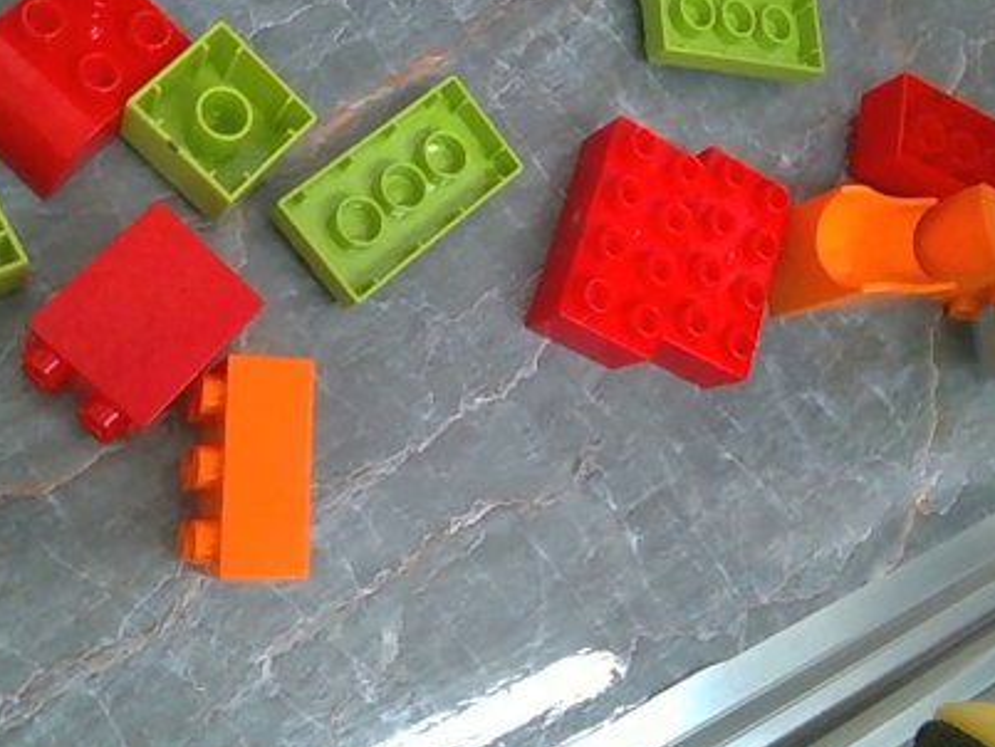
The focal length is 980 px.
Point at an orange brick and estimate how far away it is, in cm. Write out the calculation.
Location: (253, 406)
Opposite edges: (243, 580), (251, 358)
Size in pixels = √((251 - 243)² + (580 - 358)²) = 222 px
Physical size ≈ 4.7 cm
Depth = focal length × physical size / size in pixels = 980 × 4.7 / 222 = 20.7 cm
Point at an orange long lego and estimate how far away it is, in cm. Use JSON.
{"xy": [969, 248], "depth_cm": 30.8}
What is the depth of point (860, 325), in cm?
32.5
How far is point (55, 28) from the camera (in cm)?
21.4
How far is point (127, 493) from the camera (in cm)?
22.5
